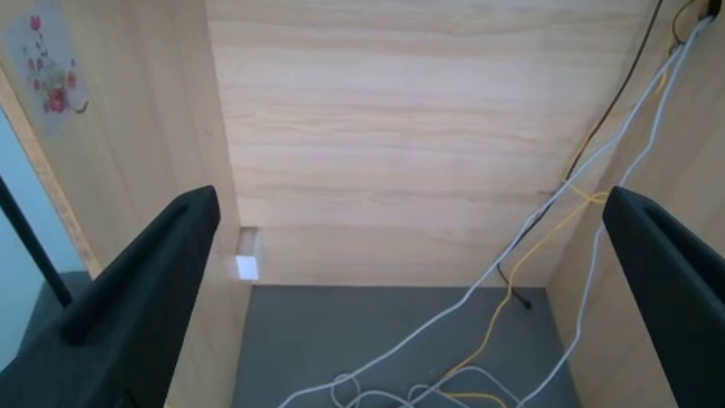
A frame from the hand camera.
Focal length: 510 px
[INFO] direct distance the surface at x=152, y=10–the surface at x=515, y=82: 55.2 cm
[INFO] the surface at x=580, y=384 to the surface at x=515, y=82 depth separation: 20.1 cm
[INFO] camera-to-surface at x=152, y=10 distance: 56.1 cm
